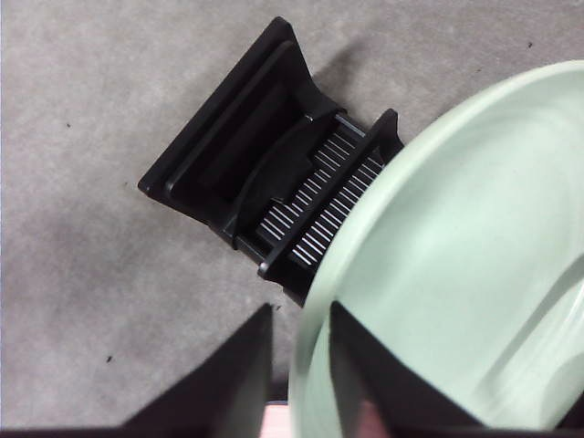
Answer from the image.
Input: Need to know how much deeper pixel 195,241 is than pixel 547,68. Answer in cm. Answer in JSON.
Output: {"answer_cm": 16.8}
Input: How far apart are pixel 15,72 and pixel 56,95 in real space, point to point? Answer in cm. Answer in JSON.
Output: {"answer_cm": 4.6}
Input: Is pixel 51,222 less than 70cm away from where the picture was taken? Answer in JSON.
Output: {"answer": true}
Input: Depth estimate for pixel 472,193, please. Answer in cm. Answer in JSON.
Output: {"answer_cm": 15.1}
Input: Is the separation between pixel 56,95 and the camera under 50cm? Answer in JSON.
Output: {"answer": true}
Input: which is nearer, pixel 15,72 or pixel 346,245
Answer in JSON.
Output: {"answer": "pixel 346,245"}
